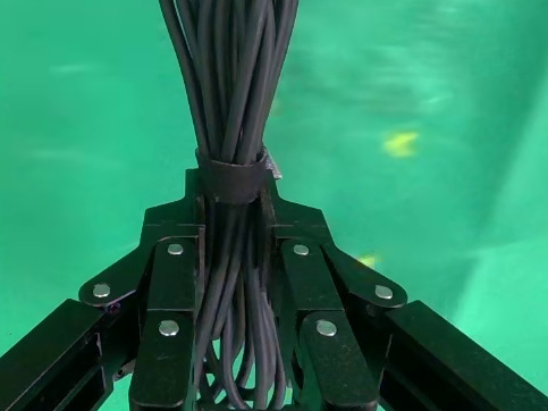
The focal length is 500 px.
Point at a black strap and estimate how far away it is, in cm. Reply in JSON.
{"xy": [233, 182], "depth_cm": 14.2}
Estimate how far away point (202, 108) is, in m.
0.143
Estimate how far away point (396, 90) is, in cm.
21.4
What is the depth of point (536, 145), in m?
0.213
